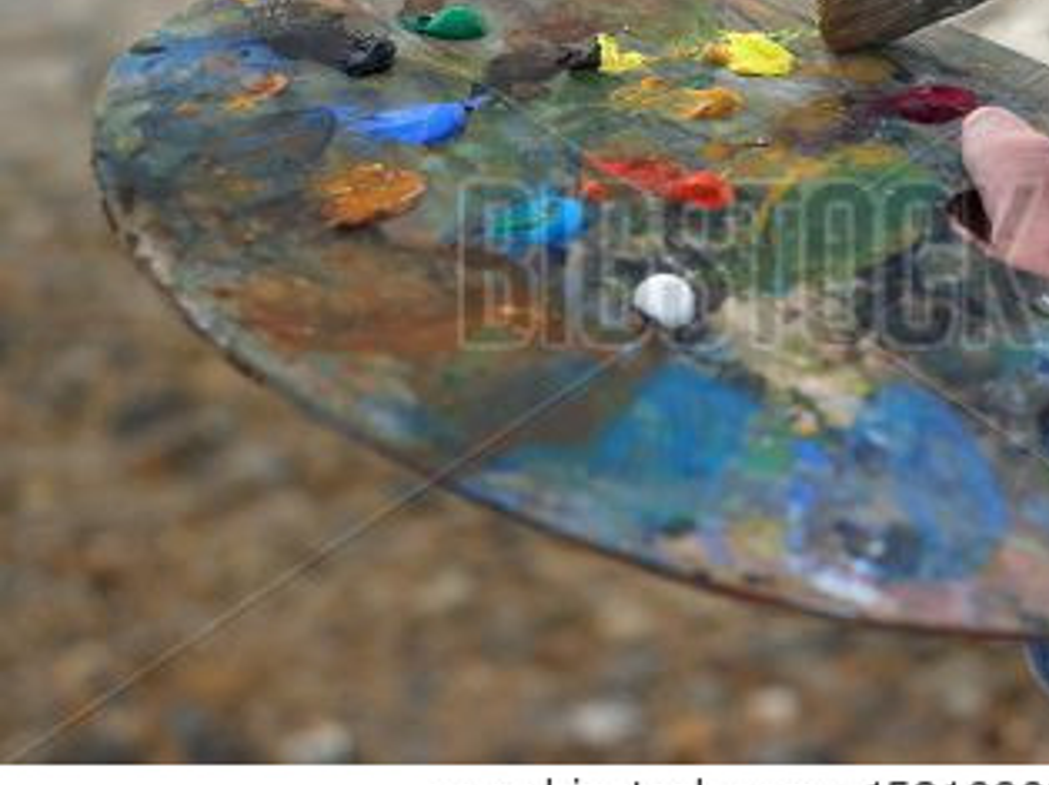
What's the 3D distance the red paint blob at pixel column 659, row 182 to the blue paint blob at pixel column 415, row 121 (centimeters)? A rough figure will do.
approx. 7 cm

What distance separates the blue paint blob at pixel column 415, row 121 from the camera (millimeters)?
approx. 820 mm

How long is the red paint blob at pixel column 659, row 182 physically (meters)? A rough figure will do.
approx. 0.04 m

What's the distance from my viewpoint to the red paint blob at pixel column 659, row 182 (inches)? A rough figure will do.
approx. 32 in

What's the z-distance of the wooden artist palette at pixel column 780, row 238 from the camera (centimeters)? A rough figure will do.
approx. 80 cm

